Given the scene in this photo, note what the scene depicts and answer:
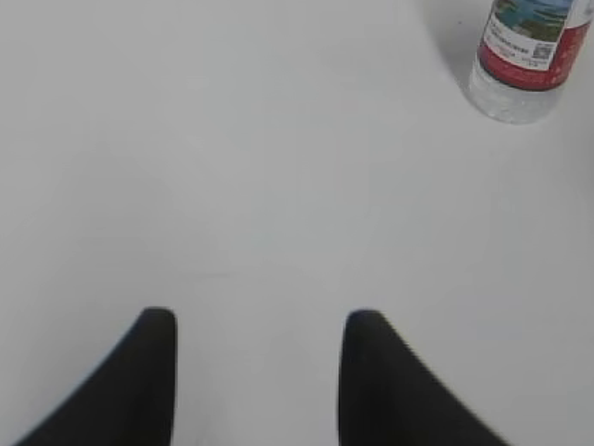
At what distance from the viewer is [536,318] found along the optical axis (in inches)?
15.57

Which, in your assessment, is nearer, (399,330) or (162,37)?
(399,330)

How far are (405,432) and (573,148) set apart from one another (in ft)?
1.429

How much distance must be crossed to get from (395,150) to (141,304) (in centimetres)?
19.9

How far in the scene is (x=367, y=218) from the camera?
43.4 centimetres

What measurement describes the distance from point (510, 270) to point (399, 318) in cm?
7.4

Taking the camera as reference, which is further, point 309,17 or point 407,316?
point 309,17

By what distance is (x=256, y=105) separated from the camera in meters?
0.496

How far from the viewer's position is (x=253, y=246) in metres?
0.417

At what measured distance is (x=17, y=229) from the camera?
416 mm

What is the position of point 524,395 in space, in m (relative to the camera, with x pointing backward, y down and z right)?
(-0.367, 0.085, 0.113)

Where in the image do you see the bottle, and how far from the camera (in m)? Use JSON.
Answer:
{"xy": [541, 0], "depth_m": 0.413}

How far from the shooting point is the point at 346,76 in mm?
520

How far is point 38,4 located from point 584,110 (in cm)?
43.7

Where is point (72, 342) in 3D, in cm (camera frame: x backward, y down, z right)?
(-37.2, 6.4, -12.0)

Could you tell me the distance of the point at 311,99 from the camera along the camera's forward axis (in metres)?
0.502

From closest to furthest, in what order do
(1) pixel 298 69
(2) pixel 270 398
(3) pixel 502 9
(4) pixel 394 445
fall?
1. (4) pixel 394 445
2. (2) pixel 270 398
3. (3) pixel 502 9
4. (1) pixel 298 69

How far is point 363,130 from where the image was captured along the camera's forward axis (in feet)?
1.590
